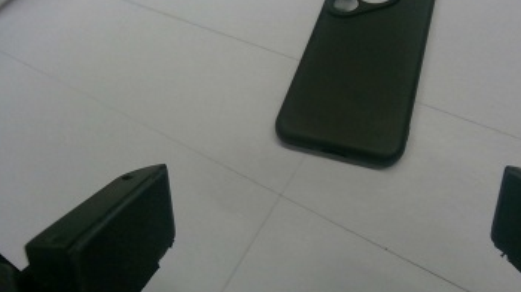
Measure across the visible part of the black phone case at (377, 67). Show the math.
Physical size ≈ 7.6 cm
Edge pixels: (304, 53), (419, 76)
Size in pixels = √((419 − 304)² + (76 − 53)²) = 117 px
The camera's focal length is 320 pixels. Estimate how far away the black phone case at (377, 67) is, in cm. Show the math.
Depth = focal length × physical size / size in pixels = 320 × 7.6 / 117 = 20.8 cm
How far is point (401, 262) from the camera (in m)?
0.16
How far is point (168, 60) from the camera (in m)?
0.25
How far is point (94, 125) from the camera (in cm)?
22.7
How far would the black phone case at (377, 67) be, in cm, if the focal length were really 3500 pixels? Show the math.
Depth = focal length × physical size / size in pixels = 3500 × 7.6 / 117 = 227.4 cm
